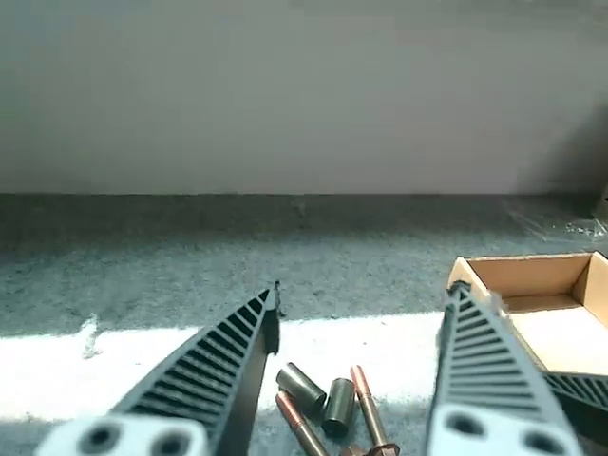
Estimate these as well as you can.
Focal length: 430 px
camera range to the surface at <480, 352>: 9.6 cm.
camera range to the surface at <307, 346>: 33.5 cm.
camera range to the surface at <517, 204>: 57.0 cm.
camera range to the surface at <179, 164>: 47.8 cm.
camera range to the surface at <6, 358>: 29.5 cm.
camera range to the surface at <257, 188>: 51.4 cm.
